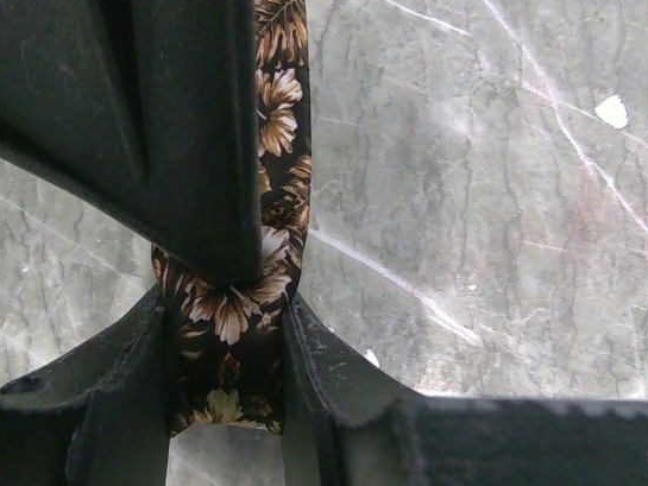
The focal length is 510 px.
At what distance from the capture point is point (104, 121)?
88mm

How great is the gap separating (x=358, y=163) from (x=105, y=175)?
84 millimetres

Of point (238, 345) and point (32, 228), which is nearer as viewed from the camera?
point (238, 345)

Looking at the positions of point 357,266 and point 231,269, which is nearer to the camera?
point 231,269

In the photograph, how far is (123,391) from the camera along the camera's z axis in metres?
0.07

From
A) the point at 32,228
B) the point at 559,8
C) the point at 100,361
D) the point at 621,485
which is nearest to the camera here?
the point at 621,485

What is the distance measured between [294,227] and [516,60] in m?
0.09

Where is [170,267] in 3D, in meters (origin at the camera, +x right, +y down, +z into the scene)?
(-0.040, 0.006, 0.129)

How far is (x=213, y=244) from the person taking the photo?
0.11 meters

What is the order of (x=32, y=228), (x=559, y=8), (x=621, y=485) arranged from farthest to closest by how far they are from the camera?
(x=559, y=8) > (x=32, y=228) > (x=621, y=485)

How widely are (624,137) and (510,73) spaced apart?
0.129 feet

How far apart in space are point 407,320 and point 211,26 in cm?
10.6

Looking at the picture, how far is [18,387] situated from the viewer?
0.231 feet

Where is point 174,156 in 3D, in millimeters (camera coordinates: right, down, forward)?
(-29, -17, 95)

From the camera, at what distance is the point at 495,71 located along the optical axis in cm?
16.5

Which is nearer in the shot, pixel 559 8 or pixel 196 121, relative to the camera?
pixel 196 121

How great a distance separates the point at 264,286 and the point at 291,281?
10mm

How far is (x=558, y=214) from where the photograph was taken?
0.16 m

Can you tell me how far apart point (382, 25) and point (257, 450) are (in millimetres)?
135

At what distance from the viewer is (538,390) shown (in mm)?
160

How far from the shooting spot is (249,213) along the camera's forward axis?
0.11m

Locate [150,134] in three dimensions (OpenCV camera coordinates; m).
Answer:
(-0.032, -0.020, 0.091)

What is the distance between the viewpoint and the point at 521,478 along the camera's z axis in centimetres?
3.3
